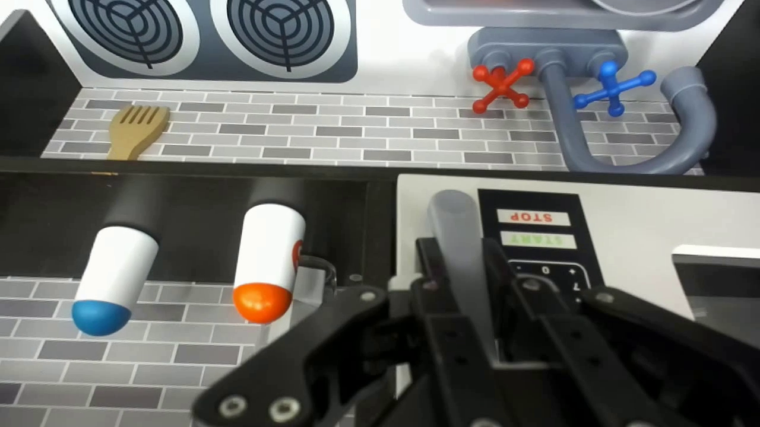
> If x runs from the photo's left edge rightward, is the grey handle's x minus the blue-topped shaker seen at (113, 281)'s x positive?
yes
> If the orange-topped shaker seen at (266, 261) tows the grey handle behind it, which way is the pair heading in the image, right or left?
left
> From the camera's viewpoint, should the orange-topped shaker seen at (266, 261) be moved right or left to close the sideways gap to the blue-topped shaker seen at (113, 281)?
left
